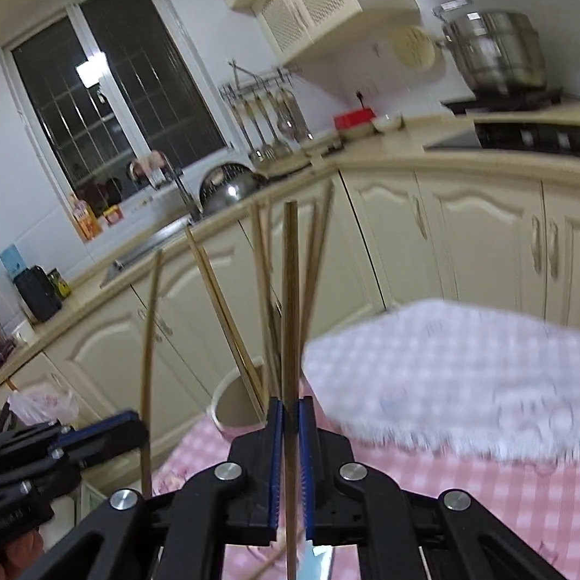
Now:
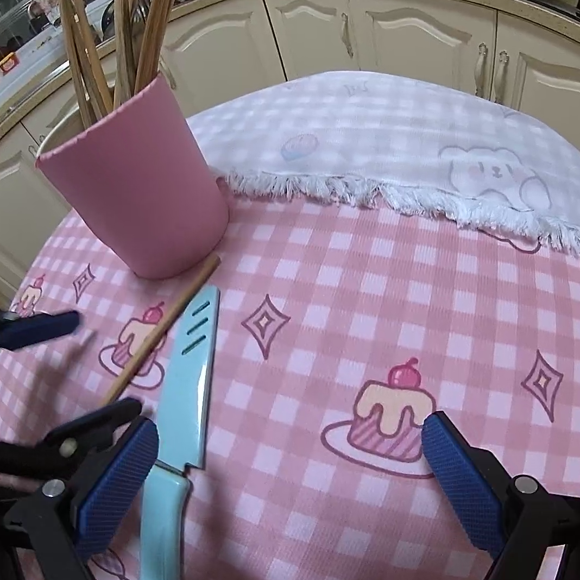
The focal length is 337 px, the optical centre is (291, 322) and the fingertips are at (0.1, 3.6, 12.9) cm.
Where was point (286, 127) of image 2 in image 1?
[382, 373]
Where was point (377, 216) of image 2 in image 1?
[445, 461]
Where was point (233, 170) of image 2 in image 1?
[345, 418]
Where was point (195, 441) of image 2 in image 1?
out of view
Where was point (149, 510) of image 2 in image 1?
out of view
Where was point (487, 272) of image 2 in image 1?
[515, 494]
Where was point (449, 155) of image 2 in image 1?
[500, 396]
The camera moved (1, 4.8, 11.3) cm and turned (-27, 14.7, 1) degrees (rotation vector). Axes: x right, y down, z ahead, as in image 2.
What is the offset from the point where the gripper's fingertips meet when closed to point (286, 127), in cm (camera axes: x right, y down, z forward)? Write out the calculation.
In image 1: (382, 373)
Lens distortion: too large to triangulate
Depth by eye: about 25.0 cm
Right of the camera: about -0.4 cm
Down from the camera: about -16.5 cm
From the fingertips = (right, down, depth) - fingertips = (-0.4, -16.5, 25.0) - (0.1, 3.6, 12.9) = (-0.5, -20.1, 12.1) cm
Would the fingertips close on that exact spot? no
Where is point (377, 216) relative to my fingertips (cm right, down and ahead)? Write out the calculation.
In image 1: (445, 461)
Lens distortion: too large to triangulate
Depth by eye: about 18.8 cm
Right of the camera: about 5.1 cm
Down from the camera: about -6.3 cm
From the fingertips = (right, down, depth) - fingertips = (5.1, -6.3, 18.8) - (0.1, 3.6, 12.9) = (5.0, -9.9, 5.9) cm
Would the fingertips close on that exact spot? no
